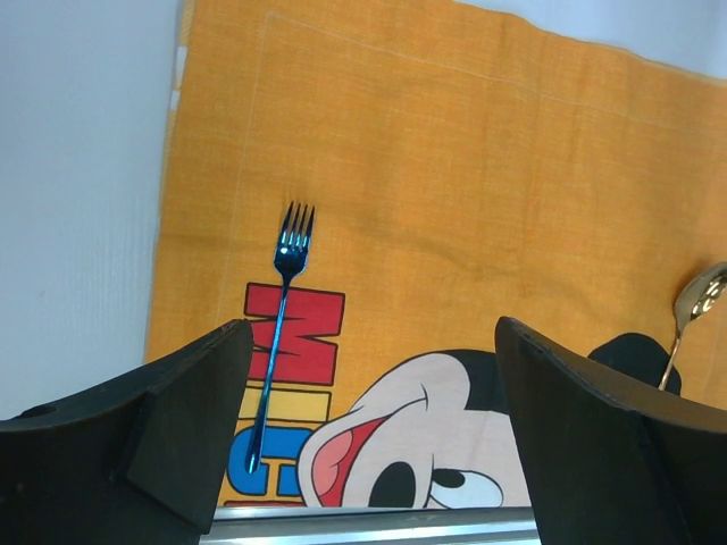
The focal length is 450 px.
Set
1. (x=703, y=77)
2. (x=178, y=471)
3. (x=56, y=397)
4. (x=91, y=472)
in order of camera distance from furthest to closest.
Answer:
(x=703, y=77) → (x=56, y=397) → (x=178, y=471) → (x=91, y=472)

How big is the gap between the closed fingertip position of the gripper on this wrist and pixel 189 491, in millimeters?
72

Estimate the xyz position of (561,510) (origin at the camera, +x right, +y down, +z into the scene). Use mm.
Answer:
(43, 53, 98)

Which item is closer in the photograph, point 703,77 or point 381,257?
point 381,257

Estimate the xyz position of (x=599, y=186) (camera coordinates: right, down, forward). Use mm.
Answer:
(200, -75, 383)

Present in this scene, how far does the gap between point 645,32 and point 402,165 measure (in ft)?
0.821

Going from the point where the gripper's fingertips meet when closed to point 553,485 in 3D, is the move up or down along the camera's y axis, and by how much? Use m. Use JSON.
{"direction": "down", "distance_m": 0.030}

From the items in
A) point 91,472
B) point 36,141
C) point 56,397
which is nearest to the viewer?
point 91,472

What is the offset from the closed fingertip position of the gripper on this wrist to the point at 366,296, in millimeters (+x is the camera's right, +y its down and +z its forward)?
(-3, -1, 199)

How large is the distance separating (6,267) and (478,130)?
352mm

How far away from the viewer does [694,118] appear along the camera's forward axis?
0.399 m

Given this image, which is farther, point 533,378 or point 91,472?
point 533,378

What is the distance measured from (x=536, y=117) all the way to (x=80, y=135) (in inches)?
13.34

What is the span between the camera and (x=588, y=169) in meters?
0.379

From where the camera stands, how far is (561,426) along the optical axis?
0.097 m

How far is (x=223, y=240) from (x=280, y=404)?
13.4 centimetres

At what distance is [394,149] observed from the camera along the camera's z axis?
1.112 ft

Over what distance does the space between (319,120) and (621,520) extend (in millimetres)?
303

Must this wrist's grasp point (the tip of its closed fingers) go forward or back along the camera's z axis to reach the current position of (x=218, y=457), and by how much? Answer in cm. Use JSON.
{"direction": "back", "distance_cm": 3.1}

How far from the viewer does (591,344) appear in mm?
404

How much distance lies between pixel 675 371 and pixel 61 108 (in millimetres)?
562

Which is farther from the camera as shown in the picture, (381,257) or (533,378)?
(381,257)

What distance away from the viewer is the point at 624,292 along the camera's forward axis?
15.94 inches

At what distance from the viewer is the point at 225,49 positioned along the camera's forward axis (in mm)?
302

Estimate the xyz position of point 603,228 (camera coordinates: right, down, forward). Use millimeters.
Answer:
(207, -39, 390)

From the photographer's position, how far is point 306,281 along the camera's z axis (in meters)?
0.336

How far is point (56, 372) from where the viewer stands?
0.308 metres
